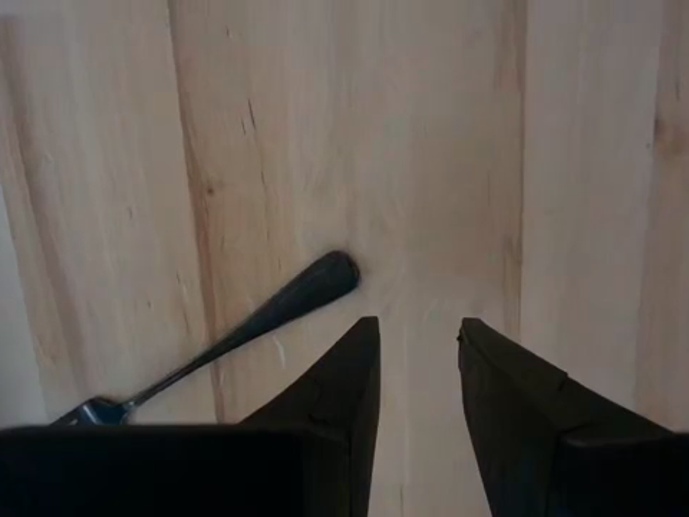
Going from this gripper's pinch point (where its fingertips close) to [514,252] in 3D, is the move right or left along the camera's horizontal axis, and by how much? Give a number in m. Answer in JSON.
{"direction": "right", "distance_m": 0.049}

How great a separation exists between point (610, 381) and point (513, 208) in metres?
0.084

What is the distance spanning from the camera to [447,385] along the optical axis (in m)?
0.199

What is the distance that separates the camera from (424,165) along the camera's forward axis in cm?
18.5

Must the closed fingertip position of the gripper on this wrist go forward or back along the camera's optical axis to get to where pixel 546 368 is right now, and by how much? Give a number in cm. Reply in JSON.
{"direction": "back", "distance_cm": 3.1}

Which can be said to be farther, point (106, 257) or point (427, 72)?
point (106, 257)

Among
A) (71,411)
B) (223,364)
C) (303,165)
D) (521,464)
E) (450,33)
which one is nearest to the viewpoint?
(521,464)

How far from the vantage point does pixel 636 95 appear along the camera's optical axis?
0.164 metres

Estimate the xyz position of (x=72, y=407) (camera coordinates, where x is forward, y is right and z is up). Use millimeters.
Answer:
(241, -134, -74)

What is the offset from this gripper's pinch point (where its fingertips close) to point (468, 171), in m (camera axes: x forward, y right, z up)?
(0.074, 0.029, 0.055)

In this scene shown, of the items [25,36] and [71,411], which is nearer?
[25,36]

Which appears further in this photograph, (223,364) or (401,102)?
(223,364)

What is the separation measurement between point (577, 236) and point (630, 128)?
4.5 cm

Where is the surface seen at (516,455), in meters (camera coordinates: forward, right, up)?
(0.071, 0.027, -0.031)

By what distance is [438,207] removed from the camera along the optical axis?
0.187 metres

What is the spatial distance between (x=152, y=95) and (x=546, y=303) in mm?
186

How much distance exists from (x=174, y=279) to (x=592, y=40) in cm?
19.8

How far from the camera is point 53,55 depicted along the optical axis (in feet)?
0.686

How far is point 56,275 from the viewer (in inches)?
9.01

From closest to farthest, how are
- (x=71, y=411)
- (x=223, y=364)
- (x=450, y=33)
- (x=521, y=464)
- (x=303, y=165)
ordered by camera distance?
(x=521, y=464), (x=450, y=33), (x=303, y=165), (x=223, y=364), (x=71, y=411)

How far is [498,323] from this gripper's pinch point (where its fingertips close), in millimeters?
94

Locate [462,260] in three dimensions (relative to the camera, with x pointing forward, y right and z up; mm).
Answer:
(188, 49, -1)

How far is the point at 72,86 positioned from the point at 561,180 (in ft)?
0.686

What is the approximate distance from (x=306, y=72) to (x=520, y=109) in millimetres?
86

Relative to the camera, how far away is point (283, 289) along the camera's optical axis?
0.206 metres

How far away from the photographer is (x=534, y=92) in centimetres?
17.1

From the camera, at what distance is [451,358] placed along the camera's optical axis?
0.646 feet
